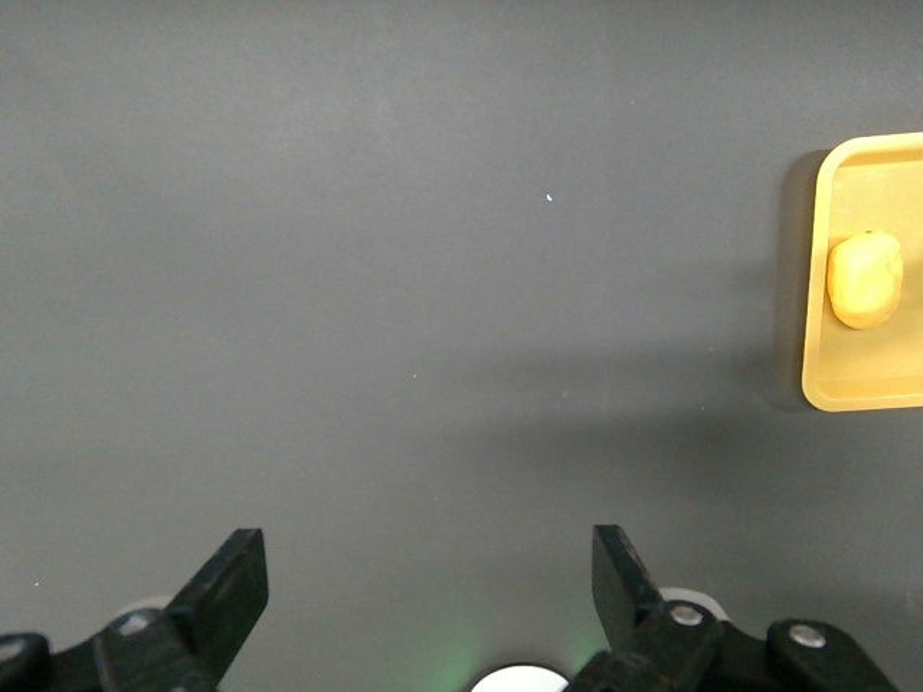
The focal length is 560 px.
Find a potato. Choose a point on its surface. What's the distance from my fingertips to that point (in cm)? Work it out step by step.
Where the fingertips would meet: pixel (430, 563), depth ~ 16.4 cm
Potato: pixel (867, 263), depth ~ 50.8 cm
Ahead = object depth - fingertip depth = 50.8 - 16.4 = 34.4 cm
Right of the fingertips ~ 37.9 cm
Down from the fingertips ~ -14.4 cm
Distance = sqrt(ahead**2 + right**2 + down**2) = sqrt(34.4**2 + 37.9**2 + (-14.4)**2) = 53.2 cm
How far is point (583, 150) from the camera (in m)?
0.533
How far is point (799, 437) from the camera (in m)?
0.600
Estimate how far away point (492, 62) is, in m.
0.515
